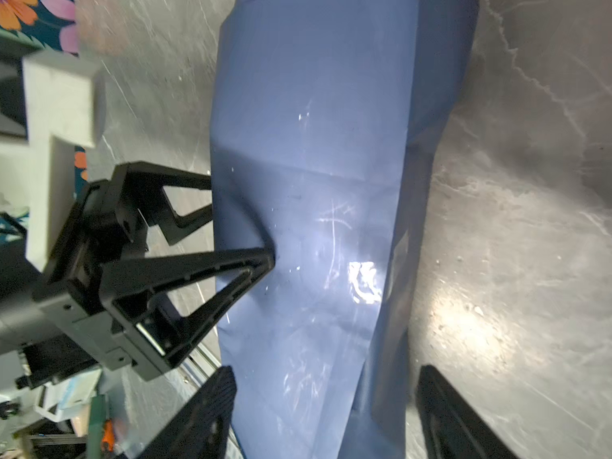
Along the camera's viewing axis, the point at (420, 344) is 19.9 centimetres out.
The point at (103, 56) is more remote from the camera than the point at (600, 308) by 28.5 centimetres.
The estimated depth of the point at (494, 293) from the camera is 16.2 centimetres.
Relative to the camera, the point at (14, 93) sits at a depth of 10.9 centimetres.
In camera coordinates, the point at (341, 239) has a depth of 13.1 centimetres.
